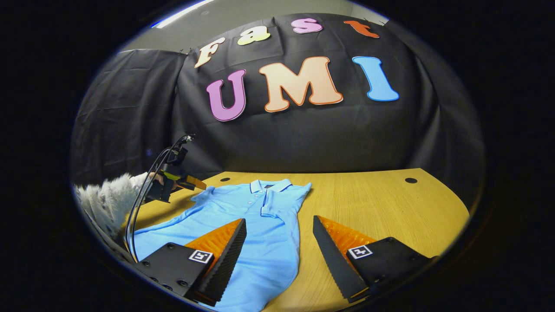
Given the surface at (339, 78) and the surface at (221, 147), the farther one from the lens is the surface at (221, 147).
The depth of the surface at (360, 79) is 44.8 cm.
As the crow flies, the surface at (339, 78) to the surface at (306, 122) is 30.1 cm.
